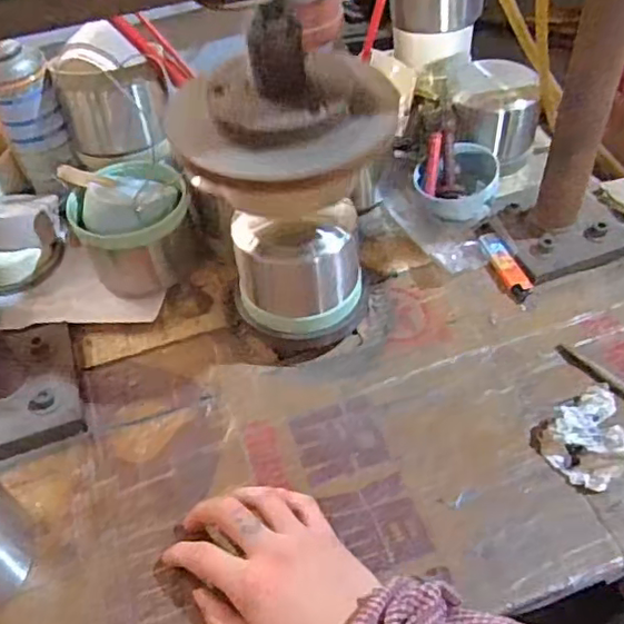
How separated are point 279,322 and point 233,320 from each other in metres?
0.078

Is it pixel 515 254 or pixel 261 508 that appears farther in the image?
pixel 515 254

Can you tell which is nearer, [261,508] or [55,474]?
[261,508]

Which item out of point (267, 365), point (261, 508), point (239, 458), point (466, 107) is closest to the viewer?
point (261, 508)

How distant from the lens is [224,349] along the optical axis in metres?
0.600

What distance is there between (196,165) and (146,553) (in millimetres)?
280

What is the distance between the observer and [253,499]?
0.456m

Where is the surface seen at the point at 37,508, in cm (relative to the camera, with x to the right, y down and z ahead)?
(-21.2, 15.2, 51.3)

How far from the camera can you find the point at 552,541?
469 millimetres

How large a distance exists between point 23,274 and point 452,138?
17.49 inches

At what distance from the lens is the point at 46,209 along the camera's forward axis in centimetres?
67.4

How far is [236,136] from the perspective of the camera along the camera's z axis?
16.67 inches

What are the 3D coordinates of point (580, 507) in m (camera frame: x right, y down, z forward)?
(0.197, 0.144, 0.481)

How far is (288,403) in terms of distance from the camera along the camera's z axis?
0.558 metres

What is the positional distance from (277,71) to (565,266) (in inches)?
13.51

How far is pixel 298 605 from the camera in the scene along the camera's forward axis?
40.1cm

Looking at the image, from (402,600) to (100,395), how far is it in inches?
12.47

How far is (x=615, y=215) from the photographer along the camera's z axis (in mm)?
662

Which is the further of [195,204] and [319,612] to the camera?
[195,204]

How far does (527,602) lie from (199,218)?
0.433 meters

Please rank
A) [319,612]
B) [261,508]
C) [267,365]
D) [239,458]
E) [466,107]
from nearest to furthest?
[319,612]
[261,508]
[239,458]
[267,365]
[466,107]

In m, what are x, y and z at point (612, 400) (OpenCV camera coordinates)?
(0.239, 0.071, 0.522)

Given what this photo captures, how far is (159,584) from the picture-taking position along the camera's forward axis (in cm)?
46.4
